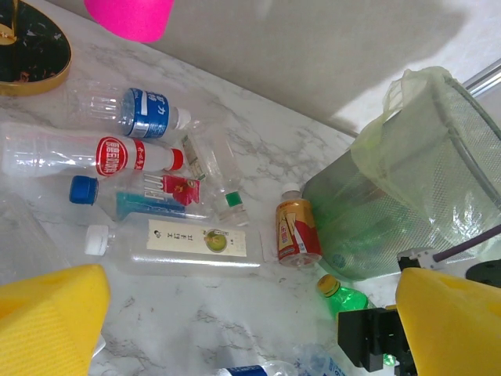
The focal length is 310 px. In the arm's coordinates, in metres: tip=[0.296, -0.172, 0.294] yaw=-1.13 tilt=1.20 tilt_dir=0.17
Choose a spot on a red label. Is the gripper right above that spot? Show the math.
Red label: pixel (112, 156)
Where the gripper would land: (81, 354)
Gap right in the picture ≈ -0.035 m, after correcting for the viewing angle (in raw pixels, the point is right of the landing spot)
Gap up in the picture ≈ 0.191 m
Picture right, in the arm's axes = (cos(yaw), sin(yaw)) = (cos(-1.13), sin(-1.13)) = (0.427, -0.904)
Picture up, in the arm's axes = (-sin(yaw), cos(yaw)) = (0.904, 0.427)
Move = gap right × picture right + gap up × picture up = -0.035 × (0.427, -0.904) + 0.191 × (0.904, 0.427) = (0.158, 0.113) m
Goal = tip + move = (0.296, -0.172) + (0.158, 0.113) = (0.454, -0.059) m
Length of the move = √(0.158² + 0.113²) = 0.194 m
Lined up (within 0.02 m)? 0.194 ≥ 0.02, so no
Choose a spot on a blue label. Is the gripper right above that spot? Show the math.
Blue label: pixel (138, 114)
Where the gripper would land: (81, 354)
Gap right in the picture ≈ -0.023 m, after correcting for the viewing angle (in raw pixels, the point is right of the landing spot)
Gap up in the picture ≈ 0.262 m
Picture right, in the arm's axes = (cos(yaw), sin(yaw)) = (cos(-1.13), sin(-1.13)) = (0.427, -0.904)
Picture up, in the arm's axes = (-sin(yaw), cos(yaw)) = (0.904, 0.427)
Move = gap right × picture right + gap up × picture up = -0.023 × (0.427, -0.904) + 0.262 × (0.904, 0.427) = (0.227, 0.133) m
Goal = tip + move = (0.296, -0.172) + (0.227, 0.133) = (0.523, -0.039) m
Length of the move = √(0.227² + 0.133²) = 0.263 m
Lined up (within 0.02 m)? 0.263 ≥ 0.02, so no
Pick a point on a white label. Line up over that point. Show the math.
White label: pixel (175, 244)
Where the gripper would land: (81, 354)
Gap right in the picture ≈ 0.053 m
Gap up in the picture ≈ 0.105 m
Picture right, in the arm's axes = (cos(yaw), sin(yaw)) = (cos(-1.13), sin(-1.13)) = (0.427, -0.904)
Picture up, in the arm's axes = (-sin(yaw), cos(yaw)) = (0.904, 0.427)
Move = gap right × picture right + gap up × picture up = 0.053 × (0.427, -0.904) + 0.105 × (0.904, 0.427) = (0.118, -0.003) m
Goal = tip + move = (0.296, -0.172) + (0.118, -0.003) = (0.414, -0.175) m
Length of the move = √(0.118² + (-0.003)²) = 0.118 m
Already lined up (within 0.02 m)? 0.118 ≥ 0.02, so no
